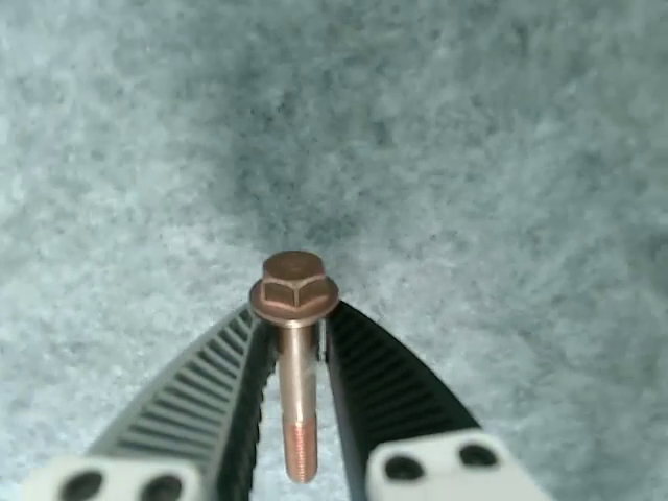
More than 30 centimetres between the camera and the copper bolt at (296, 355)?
no
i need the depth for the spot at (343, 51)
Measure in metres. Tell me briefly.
The spot at (343, 51) is at a depth of 0.113 metres.
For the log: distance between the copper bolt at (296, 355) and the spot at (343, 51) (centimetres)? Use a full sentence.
In the real scene, the copper bolt at (296, 355) and the spot at (343, 51) are separated by 7.4 centimetres, point to point.
